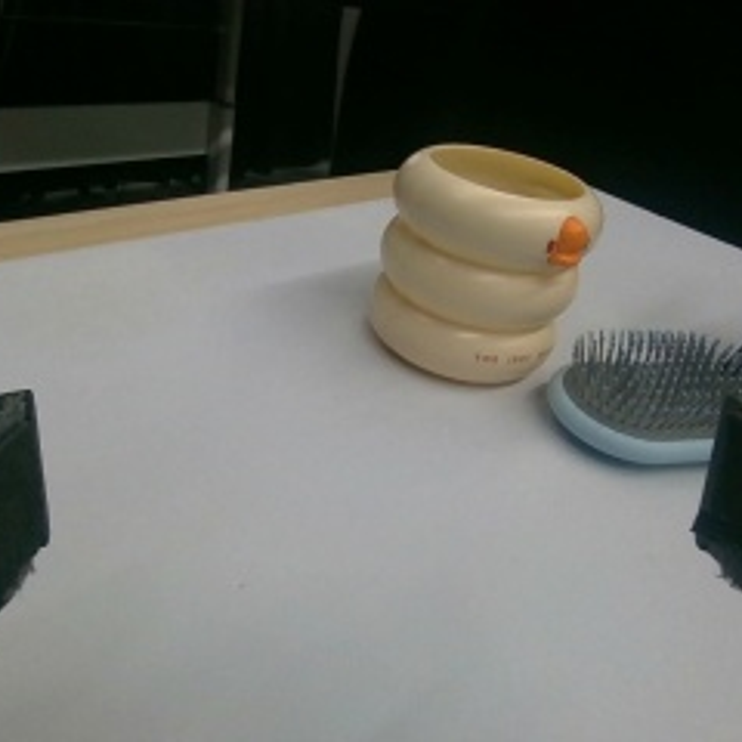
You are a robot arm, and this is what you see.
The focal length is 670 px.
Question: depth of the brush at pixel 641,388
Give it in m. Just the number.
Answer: 0.328

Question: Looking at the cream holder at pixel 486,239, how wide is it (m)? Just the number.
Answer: 0.096

